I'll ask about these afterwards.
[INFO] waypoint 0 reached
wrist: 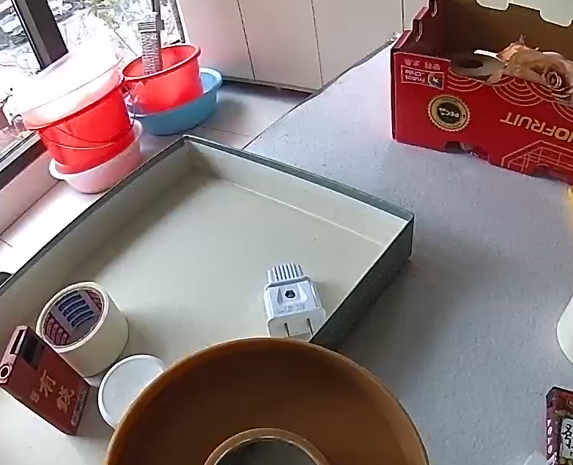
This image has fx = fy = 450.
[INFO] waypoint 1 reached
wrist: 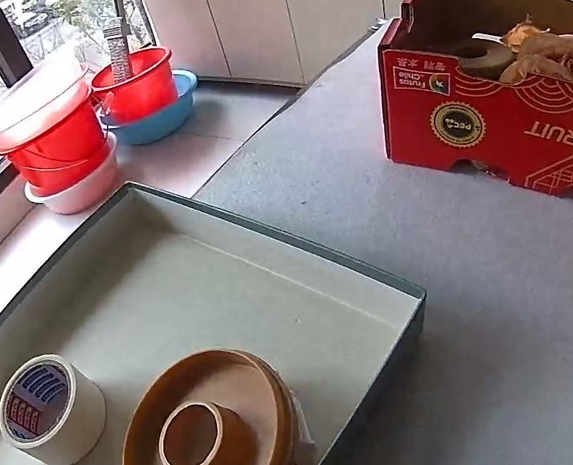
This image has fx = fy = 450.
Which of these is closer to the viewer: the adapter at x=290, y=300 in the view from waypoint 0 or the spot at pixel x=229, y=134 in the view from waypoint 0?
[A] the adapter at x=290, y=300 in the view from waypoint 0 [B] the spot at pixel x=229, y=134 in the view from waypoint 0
[A]
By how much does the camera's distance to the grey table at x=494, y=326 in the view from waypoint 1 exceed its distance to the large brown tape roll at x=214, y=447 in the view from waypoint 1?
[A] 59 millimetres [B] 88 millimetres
[A]
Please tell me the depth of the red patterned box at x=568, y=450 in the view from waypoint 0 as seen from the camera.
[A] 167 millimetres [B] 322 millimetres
[A]
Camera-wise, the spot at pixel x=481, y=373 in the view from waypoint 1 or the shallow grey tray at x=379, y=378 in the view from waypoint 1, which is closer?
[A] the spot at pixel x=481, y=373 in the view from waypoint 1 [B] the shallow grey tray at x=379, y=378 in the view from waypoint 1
[B]
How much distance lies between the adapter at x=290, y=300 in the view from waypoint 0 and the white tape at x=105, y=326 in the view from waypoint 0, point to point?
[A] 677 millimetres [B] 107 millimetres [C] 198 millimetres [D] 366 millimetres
[B]
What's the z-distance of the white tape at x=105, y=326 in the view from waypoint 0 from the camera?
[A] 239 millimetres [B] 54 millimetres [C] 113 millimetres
[A]
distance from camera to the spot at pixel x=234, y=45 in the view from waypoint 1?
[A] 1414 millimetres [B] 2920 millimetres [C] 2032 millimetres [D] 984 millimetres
[A]
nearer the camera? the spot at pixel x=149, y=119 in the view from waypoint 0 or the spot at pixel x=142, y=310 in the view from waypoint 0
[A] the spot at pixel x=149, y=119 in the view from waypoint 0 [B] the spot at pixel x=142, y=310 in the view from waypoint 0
[B]
